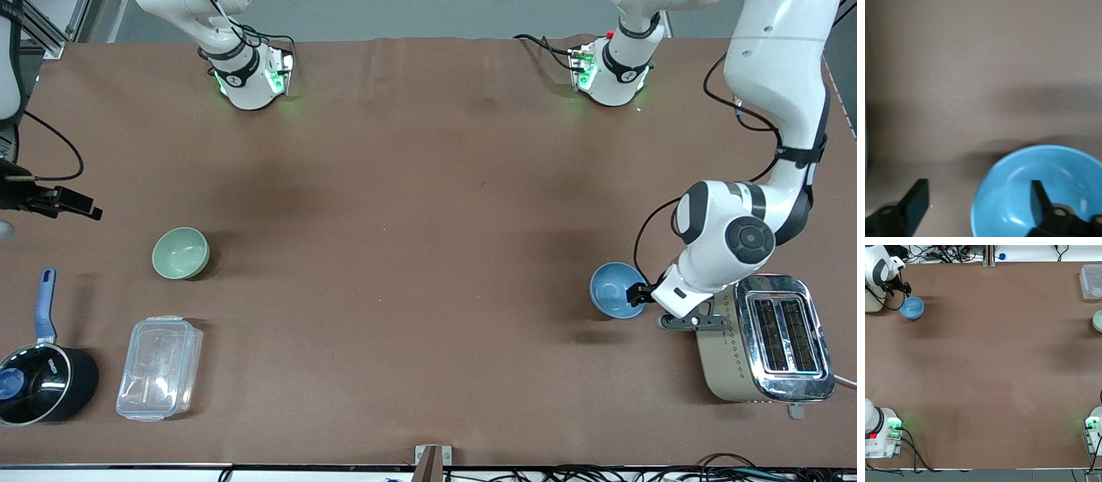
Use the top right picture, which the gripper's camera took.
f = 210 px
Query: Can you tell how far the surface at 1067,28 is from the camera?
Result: 21.2 centimetres.
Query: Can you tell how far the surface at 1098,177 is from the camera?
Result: 19.1 centimetres.
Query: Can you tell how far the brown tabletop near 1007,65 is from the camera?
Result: 22.1 centimetres.
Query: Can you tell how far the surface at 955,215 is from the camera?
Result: 24.4 centimetres.
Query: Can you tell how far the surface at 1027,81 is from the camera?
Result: 22.1 centimetres.
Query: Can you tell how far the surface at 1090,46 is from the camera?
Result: 21.1 centimetres.
